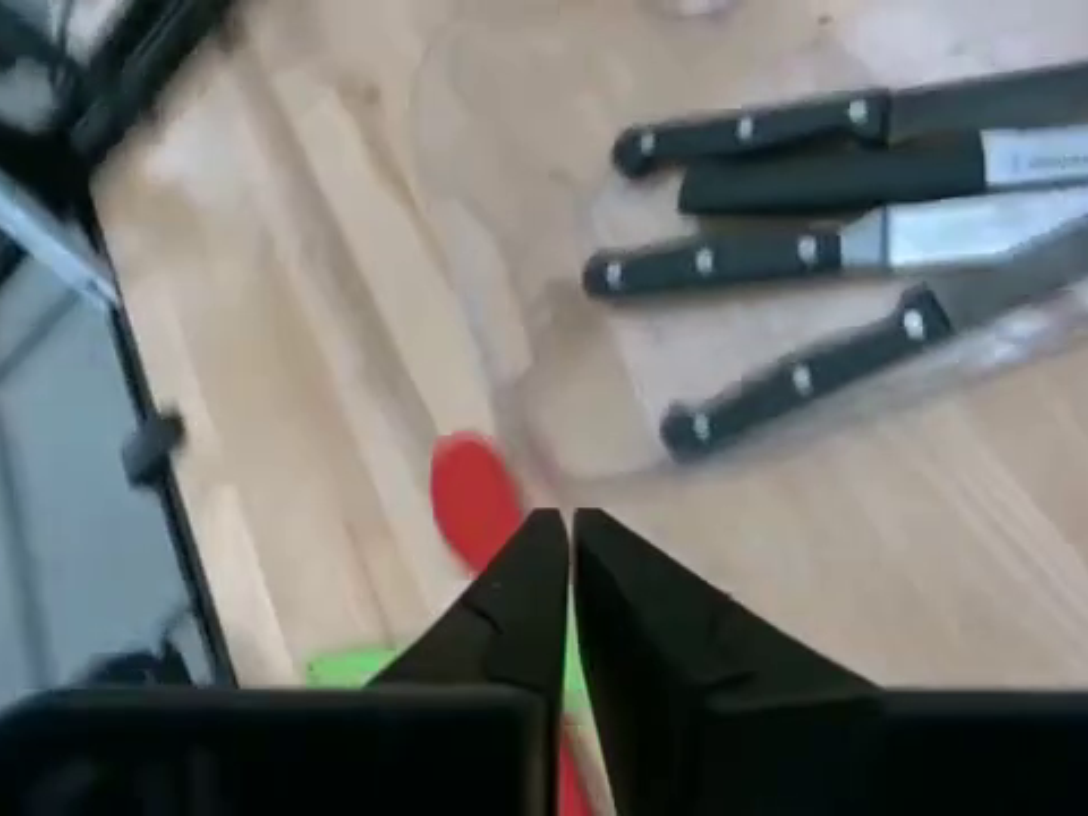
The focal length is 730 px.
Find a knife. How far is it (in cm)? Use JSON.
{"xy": [953, 304], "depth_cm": 25.0}
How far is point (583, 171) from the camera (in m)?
0.341
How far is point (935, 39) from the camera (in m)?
0.272
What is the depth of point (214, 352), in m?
0.456
